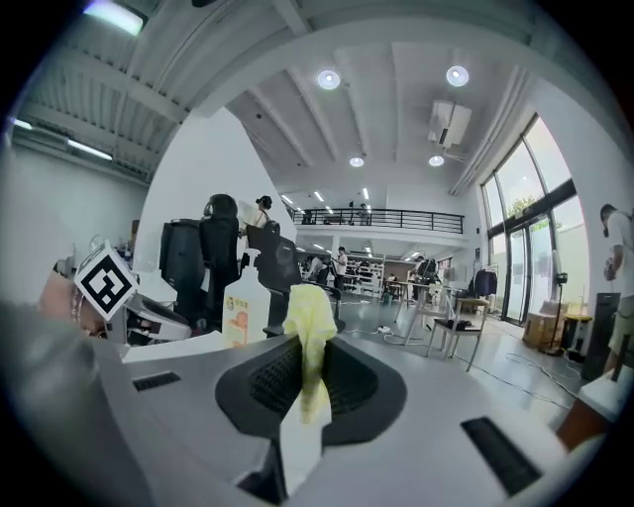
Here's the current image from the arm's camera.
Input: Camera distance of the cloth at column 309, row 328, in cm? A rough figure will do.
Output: approximately 9 cm
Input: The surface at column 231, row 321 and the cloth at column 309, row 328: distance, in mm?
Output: approximately 289 mm
